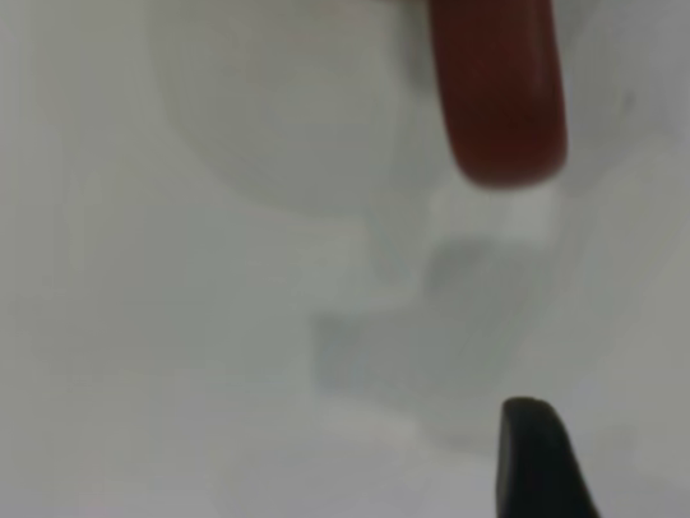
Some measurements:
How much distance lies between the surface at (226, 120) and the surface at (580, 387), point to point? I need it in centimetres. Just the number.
11.9
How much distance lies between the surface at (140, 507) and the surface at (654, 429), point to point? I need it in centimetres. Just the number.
15.9
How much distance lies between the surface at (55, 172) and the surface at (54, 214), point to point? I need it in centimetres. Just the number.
1.3
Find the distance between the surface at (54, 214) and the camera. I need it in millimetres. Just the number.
231
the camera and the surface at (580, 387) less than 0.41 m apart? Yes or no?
yes
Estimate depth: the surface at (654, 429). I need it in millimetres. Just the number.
206
